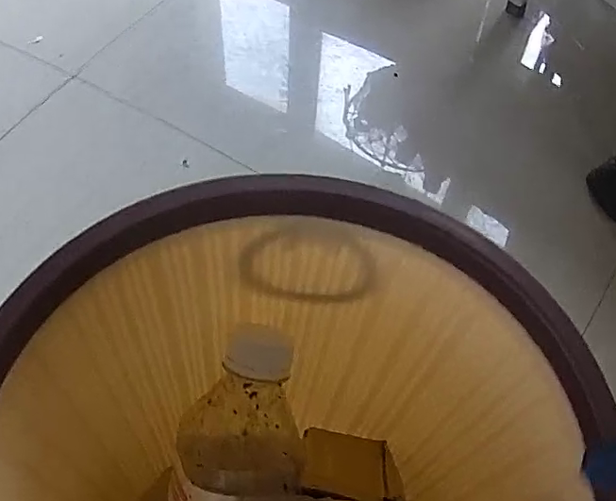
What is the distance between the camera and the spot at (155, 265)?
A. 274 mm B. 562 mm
A
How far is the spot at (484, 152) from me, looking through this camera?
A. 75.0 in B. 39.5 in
B
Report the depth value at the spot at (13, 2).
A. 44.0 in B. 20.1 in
A
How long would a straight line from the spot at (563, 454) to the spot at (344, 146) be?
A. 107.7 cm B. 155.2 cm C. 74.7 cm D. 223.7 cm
C
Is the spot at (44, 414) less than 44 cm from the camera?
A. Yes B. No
A
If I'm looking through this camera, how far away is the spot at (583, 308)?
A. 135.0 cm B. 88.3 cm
B
